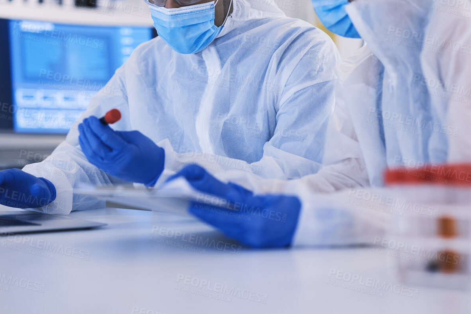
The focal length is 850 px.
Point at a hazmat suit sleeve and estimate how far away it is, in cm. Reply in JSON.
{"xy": [73, 157], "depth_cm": 167.0}
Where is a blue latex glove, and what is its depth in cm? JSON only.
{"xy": [244, 211], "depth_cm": 118.9}
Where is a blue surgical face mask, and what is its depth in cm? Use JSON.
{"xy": [187, 25], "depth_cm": 169.5}
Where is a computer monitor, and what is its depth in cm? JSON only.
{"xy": [54, 70], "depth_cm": 237.3}
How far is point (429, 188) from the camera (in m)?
0.96
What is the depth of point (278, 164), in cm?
144.4
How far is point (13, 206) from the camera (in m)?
1.48
